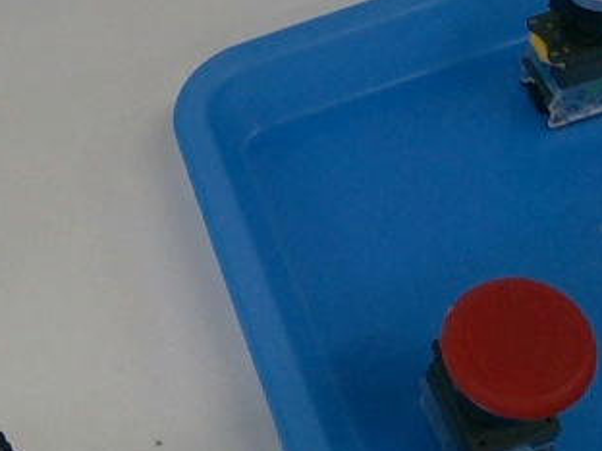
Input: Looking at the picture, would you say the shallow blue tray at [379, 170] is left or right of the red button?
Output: left
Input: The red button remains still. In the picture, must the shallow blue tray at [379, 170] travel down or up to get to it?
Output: down
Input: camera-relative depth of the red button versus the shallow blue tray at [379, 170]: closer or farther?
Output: closer
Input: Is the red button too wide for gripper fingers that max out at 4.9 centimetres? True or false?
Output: false
